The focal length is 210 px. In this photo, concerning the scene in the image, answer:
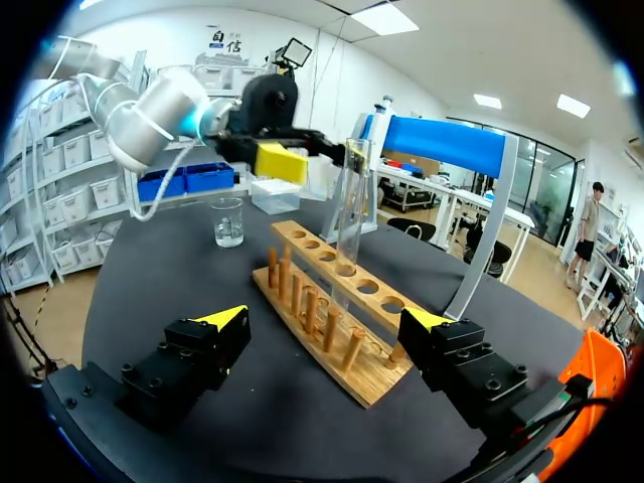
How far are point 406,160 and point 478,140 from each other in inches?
122.77

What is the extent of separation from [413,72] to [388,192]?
249.8cm

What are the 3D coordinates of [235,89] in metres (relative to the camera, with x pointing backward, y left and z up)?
(-1.341, 0.751, 1.212)

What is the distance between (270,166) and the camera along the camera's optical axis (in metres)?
0.149

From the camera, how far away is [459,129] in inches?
9.39

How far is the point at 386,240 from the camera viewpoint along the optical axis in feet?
1.560

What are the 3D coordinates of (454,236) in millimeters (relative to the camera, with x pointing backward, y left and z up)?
(-2216, -1533, -25)

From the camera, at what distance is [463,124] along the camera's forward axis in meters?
4.154

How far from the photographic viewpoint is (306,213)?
1.903ft

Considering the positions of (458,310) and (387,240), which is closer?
(458,310)

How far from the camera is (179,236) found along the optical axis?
0.395 meters

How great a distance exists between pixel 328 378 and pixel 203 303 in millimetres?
189

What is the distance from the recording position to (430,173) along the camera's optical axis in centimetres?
317.1

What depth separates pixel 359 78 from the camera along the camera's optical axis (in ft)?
8.439

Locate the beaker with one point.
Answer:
[228, 222]

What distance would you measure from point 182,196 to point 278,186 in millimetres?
1320

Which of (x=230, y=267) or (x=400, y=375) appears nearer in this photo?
(x=400, y=375)

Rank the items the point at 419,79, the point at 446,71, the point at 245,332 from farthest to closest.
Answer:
the point at 419,79 → the point at 446,71 → the point at 245,332
